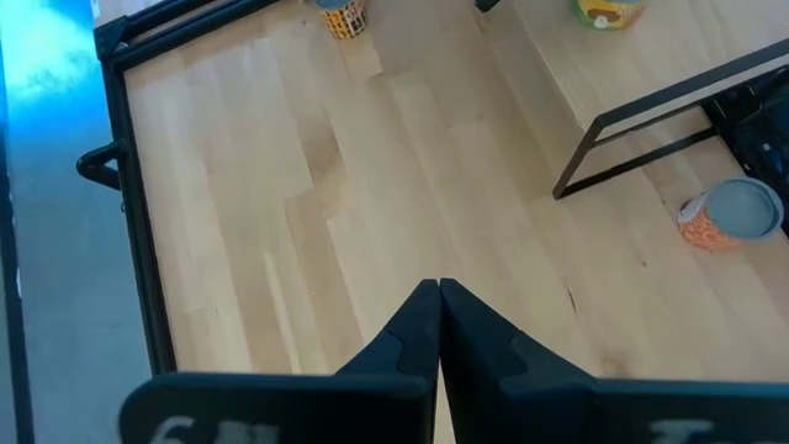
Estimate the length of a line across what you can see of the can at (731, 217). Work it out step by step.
True span ≈ 6.2 cm
Edge pixels: (721, 183), (739, 245)
Apparent span = √((739 - 721)² + (245 - 183)²) = 65 px
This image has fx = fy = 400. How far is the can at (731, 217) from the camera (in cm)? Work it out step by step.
Depth = focal length × true span / apparent span = 400 × 6.2 / 65 = 38.2 cm
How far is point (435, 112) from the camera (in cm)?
52.4
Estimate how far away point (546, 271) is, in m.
0.45
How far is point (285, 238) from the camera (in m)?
0.52
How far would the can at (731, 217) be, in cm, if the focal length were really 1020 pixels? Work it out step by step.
Depth = focal length × true span / apparent span = 1020 × 6.2 / 65 = 97.3 cm
